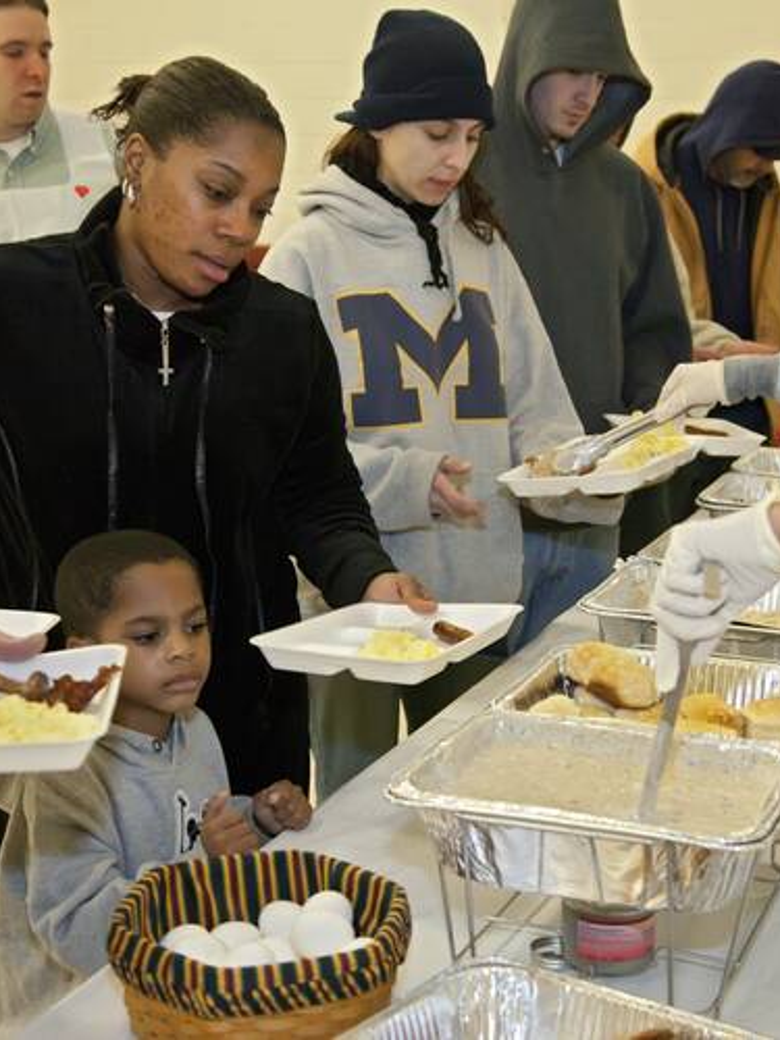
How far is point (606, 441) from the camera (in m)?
2.201
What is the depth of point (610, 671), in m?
1.514
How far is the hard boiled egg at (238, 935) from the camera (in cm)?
110.4
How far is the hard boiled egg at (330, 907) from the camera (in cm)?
112.3
